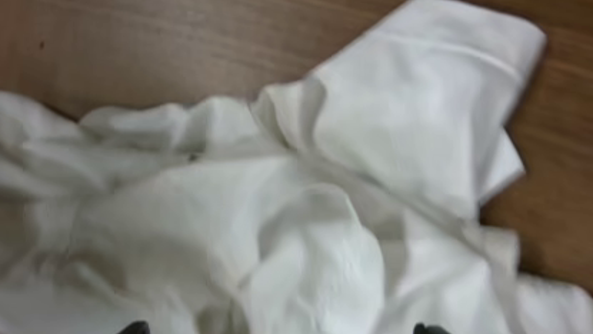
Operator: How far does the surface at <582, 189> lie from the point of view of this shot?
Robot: 18.3 cm.
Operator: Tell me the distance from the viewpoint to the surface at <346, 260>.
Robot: 18.1 cm.
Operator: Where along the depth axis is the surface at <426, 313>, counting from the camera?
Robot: 18.1 cm.
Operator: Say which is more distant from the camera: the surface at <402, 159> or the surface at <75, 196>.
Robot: The surface at <75, 196>.
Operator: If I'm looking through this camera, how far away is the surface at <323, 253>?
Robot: 18.4 cm.
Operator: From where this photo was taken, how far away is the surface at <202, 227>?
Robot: 20.7 cm.
